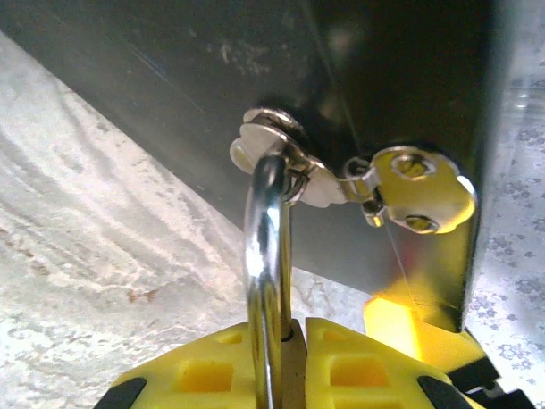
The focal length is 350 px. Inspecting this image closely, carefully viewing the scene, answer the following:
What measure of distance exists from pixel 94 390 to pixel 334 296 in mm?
188

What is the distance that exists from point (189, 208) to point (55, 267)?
46 mm

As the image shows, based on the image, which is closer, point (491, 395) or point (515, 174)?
point (491, 395)

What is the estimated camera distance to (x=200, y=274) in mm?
137

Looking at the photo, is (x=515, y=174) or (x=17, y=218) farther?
(x=515, y=174)

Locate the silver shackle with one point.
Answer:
[268,253]

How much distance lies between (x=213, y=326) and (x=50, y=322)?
71 millimetres

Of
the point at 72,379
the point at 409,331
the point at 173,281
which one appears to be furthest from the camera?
the point at 409,331

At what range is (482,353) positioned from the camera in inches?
6.79

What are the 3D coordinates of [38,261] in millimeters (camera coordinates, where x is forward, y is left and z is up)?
(87, 59, -14)

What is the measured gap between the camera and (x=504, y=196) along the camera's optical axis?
655 mm

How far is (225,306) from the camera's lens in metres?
0.156

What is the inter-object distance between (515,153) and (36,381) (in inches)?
31.72

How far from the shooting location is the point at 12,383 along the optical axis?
0.291ft

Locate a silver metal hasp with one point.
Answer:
(419, 197)

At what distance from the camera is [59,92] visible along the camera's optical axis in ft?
0.267

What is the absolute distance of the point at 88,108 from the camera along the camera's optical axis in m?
0.088

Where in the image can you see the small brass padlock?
(294, 364)

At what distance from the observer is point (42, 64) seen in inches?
3.02

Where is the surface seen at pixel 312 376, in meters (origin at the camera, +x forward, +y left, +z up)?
(0.064, -0.007, -0.032)
